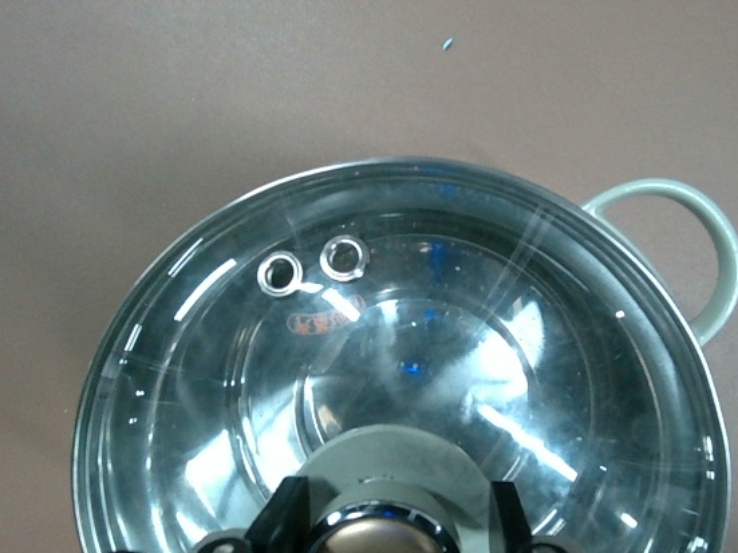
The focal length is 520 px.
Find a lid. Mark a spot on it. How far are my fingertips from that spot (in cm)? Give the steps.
Where the fingertips would meet: at (400, 523), depth ≈ 16.4 cm
Lid: at (438, 297), depth ≈ 26.5 cm
Forward = object depth - fingertip depth = 26.5 - 16.4 = 10.1 cm
Right of the fingertips ≈ 1.3 cm
Down from the fingertips ≈ -7.7 cm
Straight-line distance = sqrt(forward^2 + right^2 + down^2) = sqrt(10.1^2 + 1.3^2 + (-7.7)^2) = 12.8 cm
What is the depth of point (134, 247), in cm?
31.6
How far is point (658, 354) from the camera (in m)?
0.19
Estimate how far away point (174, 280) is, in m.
0.19
